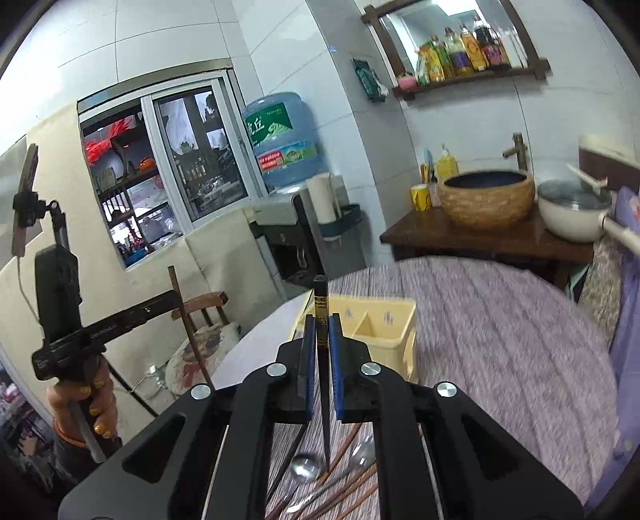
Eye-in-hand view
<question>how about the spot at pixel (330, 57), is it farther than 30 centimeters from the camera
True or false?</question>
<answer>True</answer>
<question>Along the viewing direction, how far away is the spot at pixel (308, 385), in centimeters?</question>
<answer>Close to 7.6 centimeters.</answer>
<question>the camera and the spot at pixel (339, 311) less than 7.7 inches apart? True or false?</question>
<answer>False</answer>
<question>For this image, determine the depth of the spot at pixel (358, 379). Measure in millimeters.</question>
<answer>77 millimeters, roughly.</answer>
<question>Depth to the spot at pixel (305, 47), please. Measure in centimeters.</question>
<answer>Looks like 72.8 centimeters.</answer>
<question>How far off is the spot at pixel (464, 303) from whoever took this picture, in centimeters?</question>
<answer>I'd say 43.4 centimeters.</answer>
